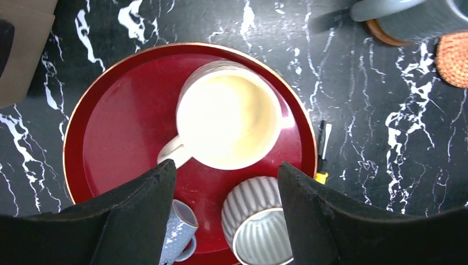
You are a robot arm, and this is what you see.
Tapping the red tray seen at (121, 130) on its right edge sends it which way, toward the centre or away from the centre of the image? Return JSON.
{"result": "away from the centre"}
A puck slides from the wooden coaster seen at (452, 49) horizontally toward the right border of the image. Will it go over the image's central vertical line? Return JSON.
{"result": "no"}
